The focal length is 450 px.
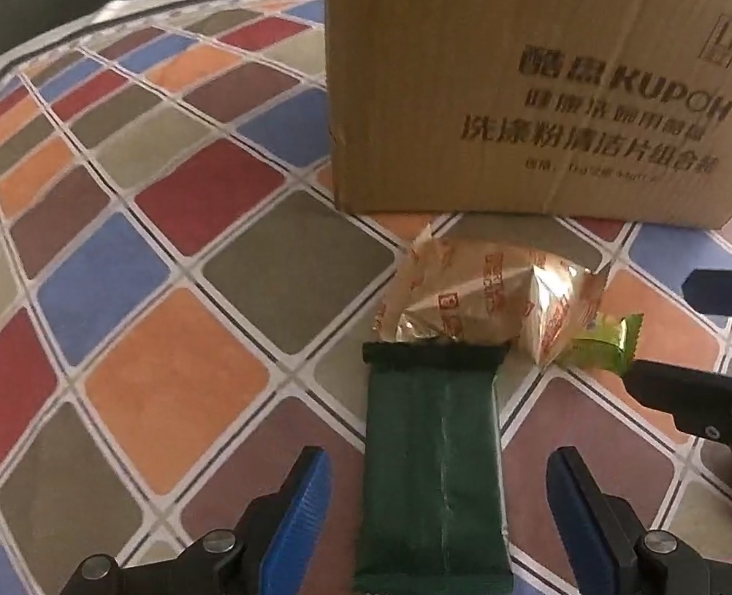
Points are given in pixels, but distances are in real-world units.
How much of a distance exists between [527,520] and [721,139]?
0.191m

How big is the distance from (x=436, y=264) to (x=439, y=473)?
0.078 meters

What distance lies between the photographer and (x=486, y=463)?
140 millimetres

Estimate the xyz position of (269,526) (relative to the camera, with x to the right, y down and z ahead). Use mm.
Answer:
(-21, 46, 82)

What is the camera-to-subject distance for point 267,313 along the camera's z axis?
0.186m

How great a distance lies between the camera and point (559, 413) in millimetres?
159

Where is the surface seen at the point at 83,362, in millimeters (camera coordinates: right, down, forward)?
(-131, 26, 176)

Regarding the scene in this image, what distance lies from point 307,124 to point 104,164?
138 millimetres

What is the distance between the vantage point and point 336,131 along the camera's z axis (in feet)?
0.561

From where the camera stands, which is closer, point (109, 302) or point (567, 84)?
point (567, 84)

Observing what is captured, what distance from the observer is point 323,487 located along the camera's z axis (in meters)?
0.108

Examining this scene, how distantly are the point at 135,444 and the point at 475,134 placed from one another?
183 millimetres

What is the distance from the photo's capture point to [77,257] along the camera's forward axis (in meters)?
0.210

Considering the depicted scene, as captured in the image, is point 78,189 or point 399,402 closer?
point 399,402

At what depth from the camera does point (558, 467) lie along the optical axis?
0.316 ft

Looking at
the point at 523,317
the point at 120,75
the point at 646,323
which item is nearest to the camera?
the point at 523,317

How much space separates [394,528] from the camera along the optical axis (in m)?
0.131

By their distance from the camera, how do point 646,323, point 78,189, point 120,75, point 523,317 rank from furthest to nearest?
point 120,75, point 78,189, point 646,323, point 523,317

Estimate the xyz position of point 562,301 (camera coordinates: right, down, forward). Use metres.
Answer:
(0.069, 0.001, 0.149)

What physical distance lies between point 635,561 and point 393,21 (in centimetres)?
16.1

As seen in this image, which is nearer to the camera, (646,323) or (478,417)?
(478,417)

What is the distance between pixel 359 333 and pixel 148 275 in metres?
0.108

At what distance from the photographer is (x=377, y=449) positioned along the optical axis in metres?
0.145
